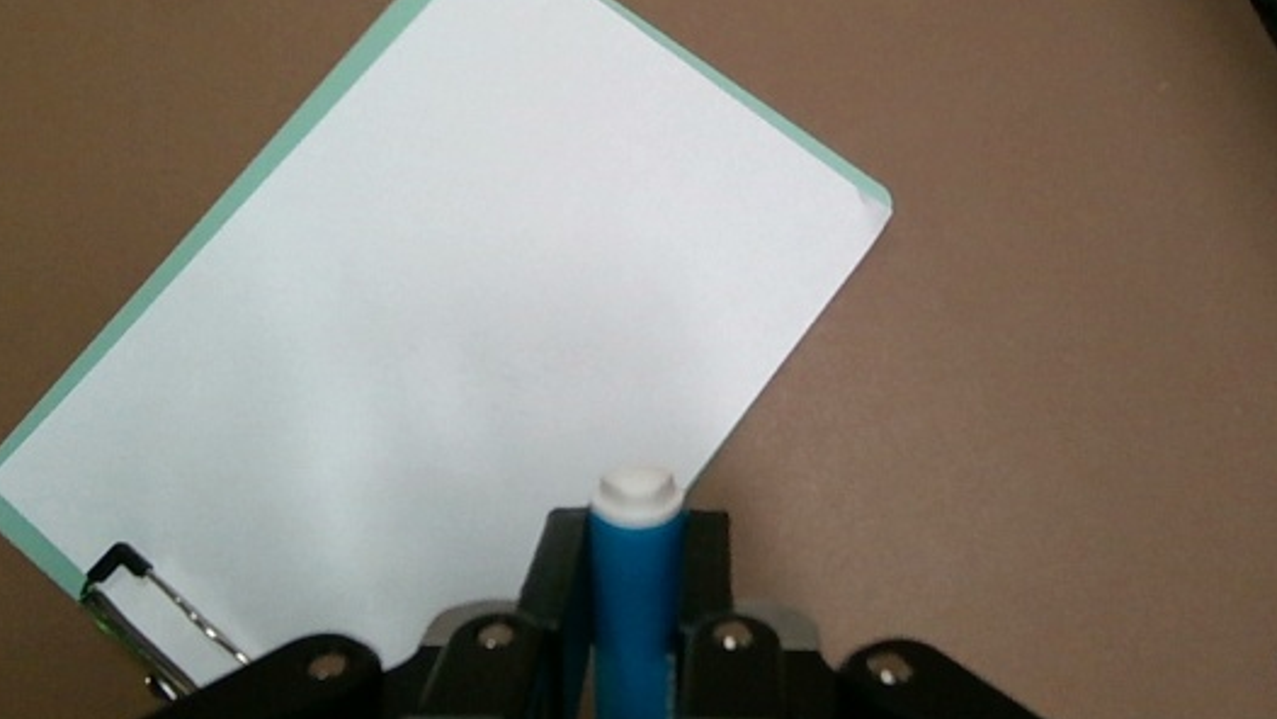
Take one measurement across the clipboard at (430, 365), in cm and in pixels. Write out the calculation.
True size: about 30.5 cm
Opposite edges: (157, 674), (701, 61)
Size in pixels = sqrt((701 - 157)^2 + (674 - 61)^2) = 820 px
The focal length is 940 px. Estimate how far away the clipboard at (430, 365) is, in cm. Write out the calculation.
Depth = focal length * true size / size in pixels = 940 * 30.5 / 820 = 35.0 cm
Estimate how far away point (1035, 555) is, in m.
0.343
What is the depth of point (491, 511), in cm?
34.9
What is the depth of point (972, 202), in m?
0.374
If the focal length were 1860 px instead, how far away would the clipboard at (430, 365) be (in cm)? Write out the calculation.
Depth = focal length * true size / size in pixels = 1860 * 30.5 / 820 = 69.2 cm
